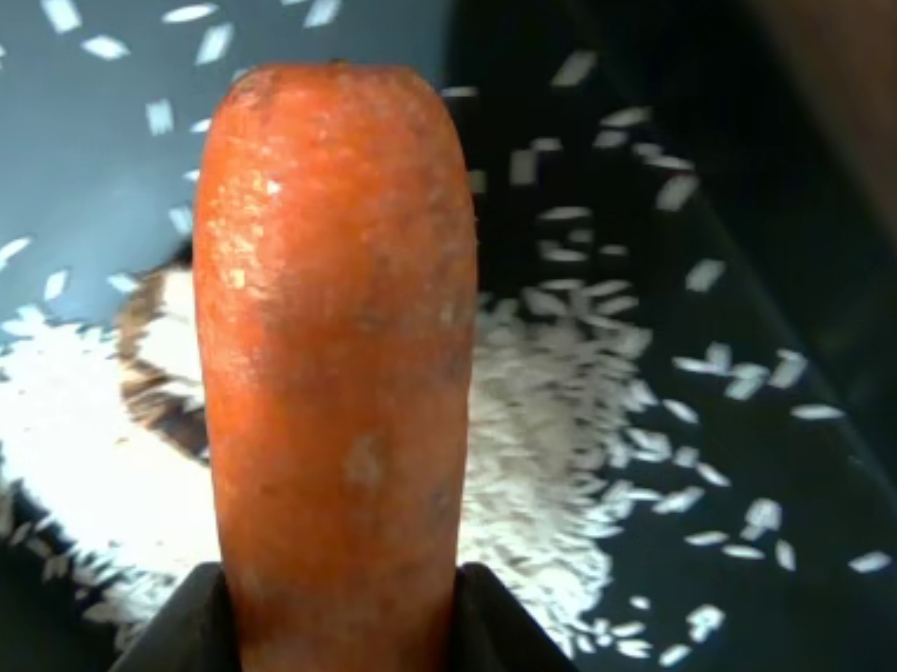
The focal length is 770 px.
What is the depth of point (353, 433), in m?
0.068
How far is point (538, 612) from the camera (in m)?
0.172
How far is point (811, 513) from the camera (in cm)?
15.8
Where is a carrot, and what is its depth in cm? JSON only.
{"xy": [334, 205], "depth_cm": 6.4}
